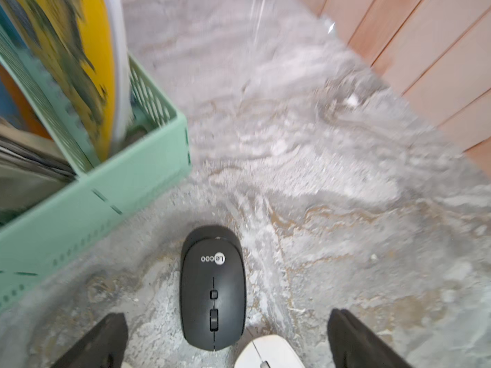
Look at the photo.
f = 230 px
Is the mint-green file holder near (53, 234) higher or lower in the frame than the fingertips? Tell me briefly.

In the frame, the mint-green file holder near (53, 234) appears higher than the fingertips.

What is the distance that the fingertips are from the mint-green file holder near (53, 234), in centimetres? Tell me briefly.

approx 14.1 cm

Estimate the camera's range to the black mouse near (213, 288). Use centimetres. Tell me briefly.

19.5 cm, roughly.

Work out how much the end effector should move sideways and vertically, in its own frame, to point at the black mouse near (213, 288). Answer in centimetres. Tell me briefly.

Go 1.2 cm left and 7.1 cm down.

